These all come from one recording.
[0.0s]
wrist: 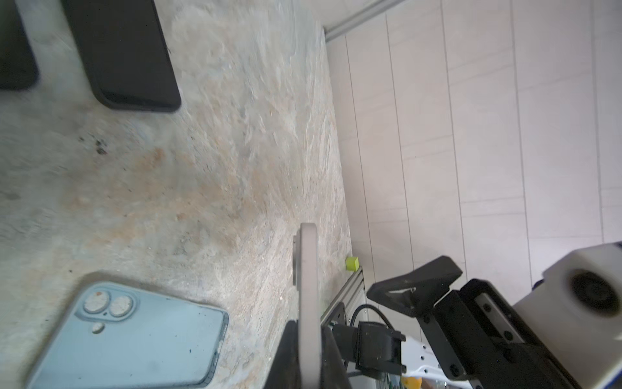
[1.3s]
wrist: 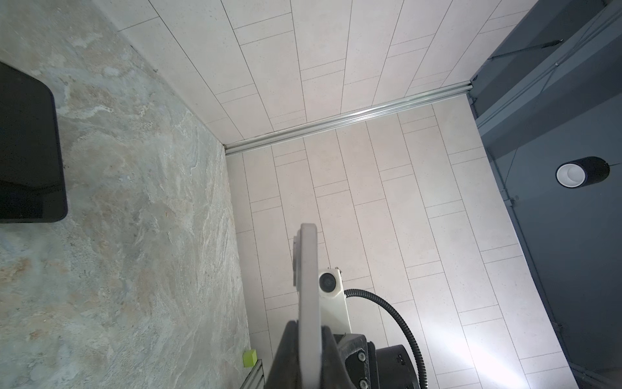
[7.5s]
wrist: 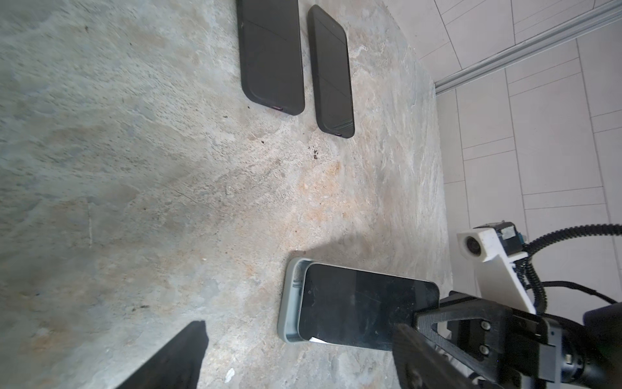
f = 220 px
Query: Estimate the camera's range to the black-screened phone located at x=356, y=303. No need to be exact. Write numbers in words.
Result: two hundred twenty-seven millimetres
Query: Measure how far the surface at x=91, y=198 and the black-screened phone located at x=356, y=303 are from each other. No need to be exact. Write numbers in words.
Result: two hundred twenty-nine millimetres
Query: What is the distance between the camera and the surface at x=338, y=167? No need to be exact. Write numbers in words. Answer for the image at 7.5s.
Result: two hundred ninety-five millimetres
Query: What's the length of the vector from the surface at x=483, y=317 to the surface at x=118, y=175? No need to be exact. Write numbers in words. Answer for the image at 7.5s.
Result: three hundred twenty-four millimetres
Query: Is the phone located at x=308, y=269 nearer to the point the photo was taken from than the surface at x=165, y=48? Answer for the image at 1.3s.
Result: yes
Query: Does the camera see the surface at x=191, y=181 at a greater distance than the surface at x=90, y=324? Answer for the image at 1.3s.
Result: yes
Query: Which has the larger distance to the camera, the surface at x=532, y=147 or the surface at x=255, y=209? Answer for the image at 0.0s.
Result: the surface at x=532, y=147
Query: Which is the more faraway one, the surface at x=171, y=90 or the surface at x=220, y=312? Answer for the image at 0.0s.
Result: the surface at x=220, y=312
